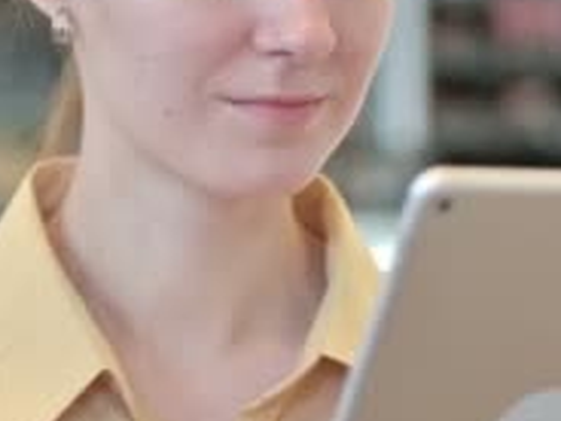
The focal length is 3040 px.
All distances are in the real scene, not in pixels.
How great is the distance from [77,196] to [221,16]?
0.23 meters

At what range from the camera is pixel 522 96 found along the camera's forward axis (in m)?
7.88

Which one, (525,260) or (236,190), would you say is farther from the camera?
(236,190)

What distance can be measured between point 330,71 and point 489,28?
248 inches

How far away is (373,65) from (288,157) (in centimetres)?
8

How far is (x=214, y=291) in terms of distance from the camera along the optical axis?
1.73 m

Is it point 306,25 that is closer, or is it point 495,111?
point 306,25

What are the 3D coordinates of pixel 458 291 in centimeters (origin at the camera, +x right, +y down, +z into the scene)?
(8, 4, 133)

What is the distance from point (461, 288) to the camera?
4.35 feet

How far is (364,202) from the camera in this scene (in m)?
7.76

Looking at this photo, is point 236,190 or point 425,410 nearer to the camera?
point 425,410

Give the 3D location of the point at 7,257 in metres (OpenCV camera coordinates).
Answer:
(-0.15, 0.03, 1.73)

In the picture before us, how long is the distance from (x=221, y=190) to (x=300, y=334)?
157 mm

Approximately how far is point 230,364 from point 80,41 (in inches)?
8.1

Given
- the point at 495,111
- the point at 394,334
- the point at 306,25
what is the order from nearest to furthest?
the point at 394,334 → the point at 306,25 → the point at 495,111

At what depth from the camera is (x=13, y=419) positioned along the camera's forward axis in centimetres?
166

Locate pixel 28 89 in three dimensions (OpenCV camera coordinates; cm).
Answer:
(-82, -39, 997)

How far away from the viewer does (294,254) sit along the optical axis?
177 cm

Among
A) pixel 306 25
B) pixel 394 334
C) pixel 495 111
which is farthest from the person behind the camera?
pixel 495 111

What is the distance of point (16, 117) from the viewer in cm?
1000

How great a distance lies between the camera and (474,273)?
1.33 metres

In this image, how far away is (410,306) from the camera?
1.32 m

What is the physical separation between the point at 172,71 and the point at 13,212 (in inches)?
8.2
